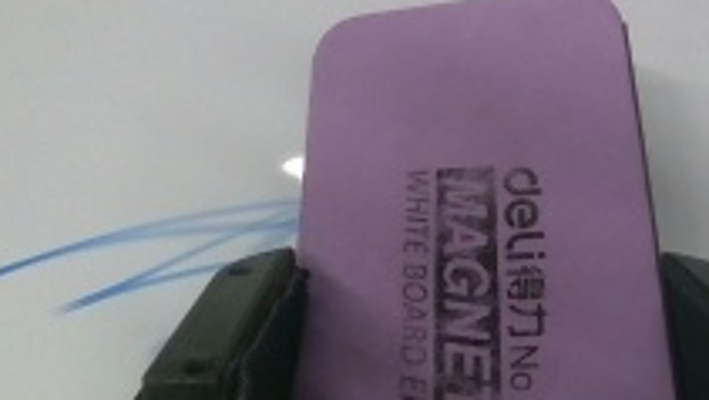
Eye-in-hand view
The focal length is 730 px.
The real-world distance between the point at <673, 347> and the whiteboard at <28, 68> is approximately 16.2 centimetres.
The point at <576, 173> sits 8.8 centimetres from the camera.
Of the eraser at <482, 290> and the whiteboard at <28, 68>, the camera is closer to the eraser.
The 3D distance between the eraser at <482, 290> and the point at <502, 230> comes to 0.8 centimetres.
